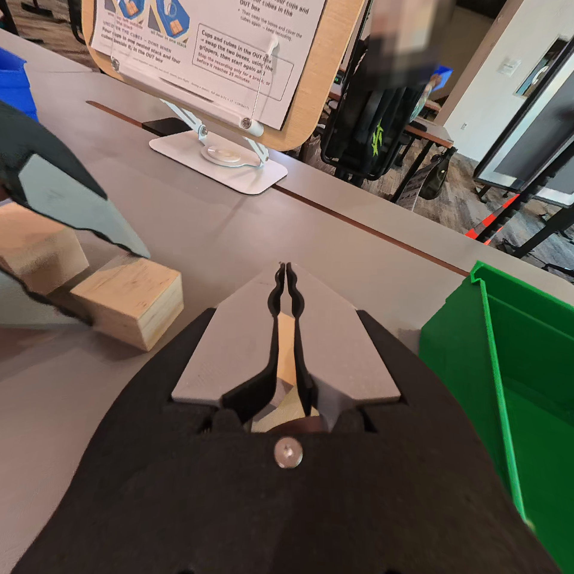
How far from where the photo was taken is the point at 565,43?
13.369 feet

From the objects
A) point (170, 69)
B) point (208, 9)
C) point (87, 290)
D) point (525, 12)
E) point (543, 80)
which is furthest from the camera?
point (525, 12)

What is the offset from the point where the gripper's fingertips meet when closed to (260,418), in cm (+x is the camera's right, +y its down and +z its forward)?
(-2.0, 11.7, 3.5)

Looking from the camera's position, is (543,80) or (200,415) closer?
(200,415)

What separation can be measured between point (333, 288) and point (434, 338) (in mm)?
122

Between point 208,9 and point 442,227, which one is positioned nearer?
point 208,9

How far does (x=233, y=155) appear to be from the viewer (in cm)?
46.5

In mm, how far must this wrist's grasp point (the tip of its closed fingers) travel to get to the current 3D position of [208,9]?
347

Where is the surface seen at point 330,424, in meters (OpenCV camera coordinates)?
(0.014, 0.043, 0.075)

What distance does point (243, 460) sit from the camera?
48mm

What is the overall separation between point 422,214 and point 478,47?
16.761 ft

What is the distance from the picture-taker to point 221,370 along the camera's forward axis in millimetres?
71

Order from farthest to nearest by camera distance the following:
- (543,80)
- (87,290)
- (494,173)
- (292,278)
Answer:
(494,173)
(543,80)
(87,290)
(292,278)

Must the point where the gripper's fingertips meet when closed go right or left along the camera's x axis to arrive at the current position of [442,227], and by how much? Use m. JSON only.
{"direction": "right", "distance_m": 0.342}

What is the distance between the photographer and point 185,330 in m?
0.085

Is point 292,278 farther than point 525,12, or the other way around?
point 525,12

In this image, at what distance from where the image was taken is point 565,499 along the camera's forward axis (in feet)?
0.678

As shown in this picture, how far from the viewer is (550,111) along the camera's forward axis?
1.569 feet

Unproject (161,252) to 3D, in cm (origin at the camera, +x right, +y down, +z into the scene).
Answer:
(-14.3, -4.0, 27.5)

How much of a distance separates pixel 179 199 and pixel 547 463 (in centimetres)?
51.1

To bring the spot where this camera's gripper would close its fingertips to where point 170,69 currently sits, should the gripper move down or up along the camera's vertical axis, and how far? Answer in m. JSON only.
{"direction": "up", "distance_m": 0.265}

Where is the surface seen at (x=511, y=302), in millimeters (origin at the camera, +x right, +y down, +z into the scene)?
(227, 16, 243)

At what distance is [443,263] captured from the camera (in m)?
0.425

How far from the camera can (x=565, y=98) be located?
18.24 inches

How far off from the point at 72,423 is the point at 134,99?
69.7cm

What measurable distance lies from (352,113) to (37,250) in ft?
5.528

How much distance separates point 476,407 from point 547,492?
0.160 m
